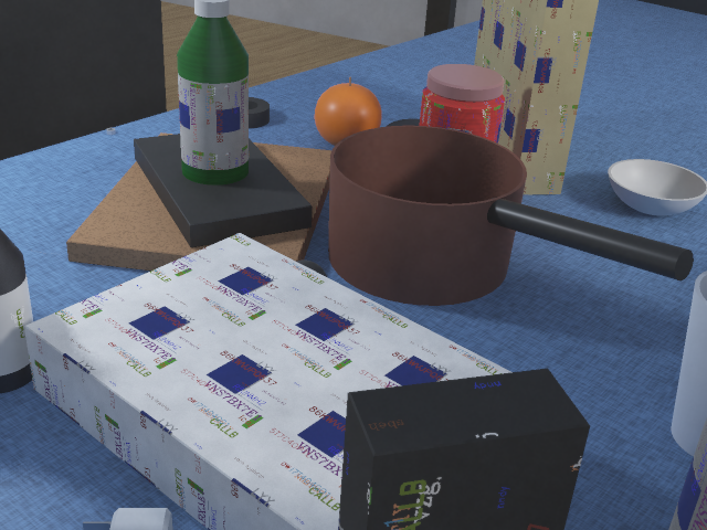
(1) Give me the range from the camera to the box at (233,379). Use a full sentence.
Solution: The box at (233,379) appears at a camera distance of 54.8 cm.
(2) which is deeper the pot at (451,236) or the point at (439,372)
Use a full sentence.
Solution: Out of the pot at (451,236) and the point at (439,372), the one further from the camera is the pot at (451,236).
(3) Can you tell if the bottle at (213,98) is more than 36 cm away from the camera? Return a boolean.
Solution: true
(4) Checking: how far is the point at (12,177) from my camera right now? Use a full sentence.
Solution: The point at (12,177) lies at roughly 90.1 cm from the camera.
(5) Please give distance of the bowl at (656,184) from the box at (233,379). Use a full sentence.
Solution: Measured point to point, the bowl at (656,184) and the box at (233,379) are 59.6 cm apart.
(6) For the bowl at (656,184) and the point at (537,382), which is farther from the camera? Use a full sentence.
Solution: Of the bowl at (656,184) and the point at (537,382), the one farther from the camera is the bowl at (656,184).
